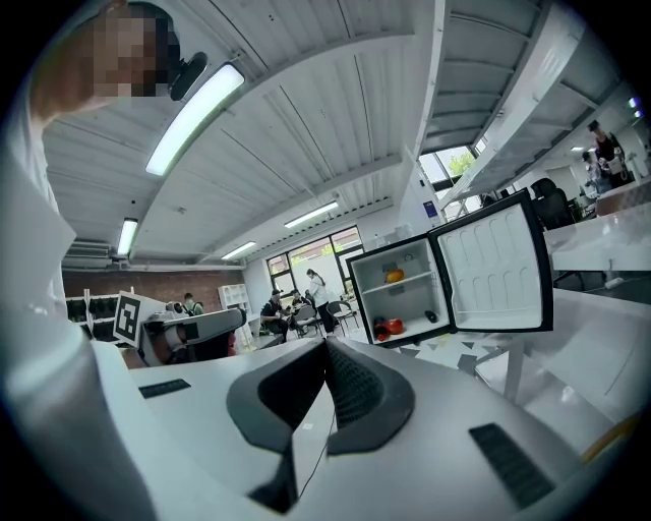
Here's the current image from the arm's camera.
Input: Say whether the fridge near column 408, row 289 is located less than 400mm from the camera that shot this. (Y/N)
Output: N.
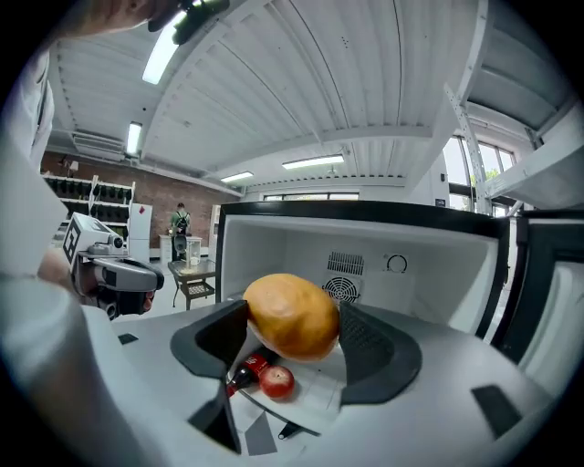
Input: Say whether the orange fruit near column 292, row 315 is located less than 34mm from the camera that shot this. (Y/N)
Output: N.
